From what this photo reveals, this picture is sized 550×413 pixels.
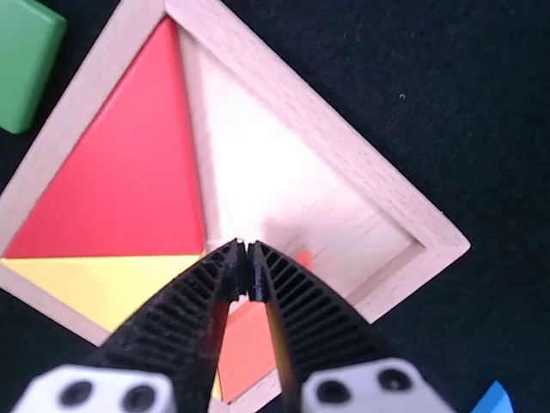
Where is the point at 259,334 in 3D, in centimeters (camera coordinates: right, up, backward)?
(-0.4, -5.0, -14.6)

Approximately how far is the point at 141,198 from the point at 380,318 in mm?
97

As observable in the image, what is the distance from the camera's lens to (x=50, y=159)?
0.386 feet

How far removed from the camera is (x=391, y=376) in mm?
79

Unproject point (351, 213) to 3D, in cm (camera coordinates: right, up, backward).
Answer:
(2.7, -0.4, -12.9)

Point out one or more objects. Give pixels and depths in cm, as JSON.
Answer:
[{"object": "tray", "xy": [267, 164], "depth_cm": 12.3}]

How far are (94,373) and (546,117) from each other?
13.7cm

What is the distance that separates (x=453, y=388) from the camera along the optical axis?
0.162 metres

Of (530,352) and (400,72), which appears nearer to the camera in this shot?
(400,72)

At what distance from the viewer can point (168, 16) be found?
10.3 cm

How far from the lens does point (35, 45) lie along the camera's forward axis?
0.341 ft

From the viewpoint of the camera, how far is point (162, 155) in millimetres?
116

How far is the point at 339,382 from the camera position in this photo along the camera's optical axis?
0.076 meters

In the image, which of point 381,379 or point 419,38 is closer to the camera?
point 381,379

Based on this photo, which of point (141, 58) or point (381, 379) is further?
point (141, 58)

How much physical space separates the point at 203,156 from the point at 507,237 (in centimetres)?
10.5

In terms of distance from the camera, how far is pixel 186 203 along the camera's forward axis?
122mm

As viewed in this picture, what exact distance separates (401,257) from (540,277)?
2.05 inches
